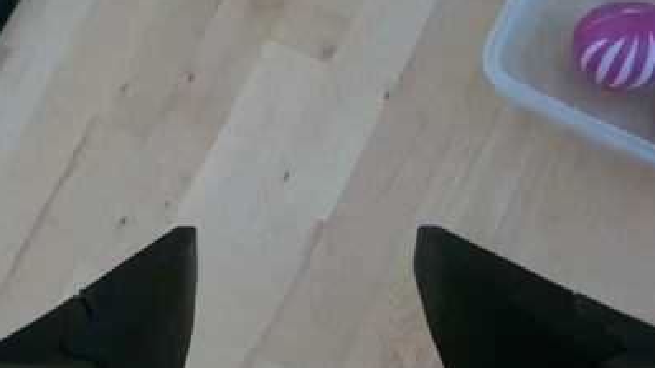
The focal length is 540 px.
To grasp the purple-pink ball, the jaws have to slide right.
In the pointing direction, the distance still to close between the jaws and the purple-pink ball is 7 in.
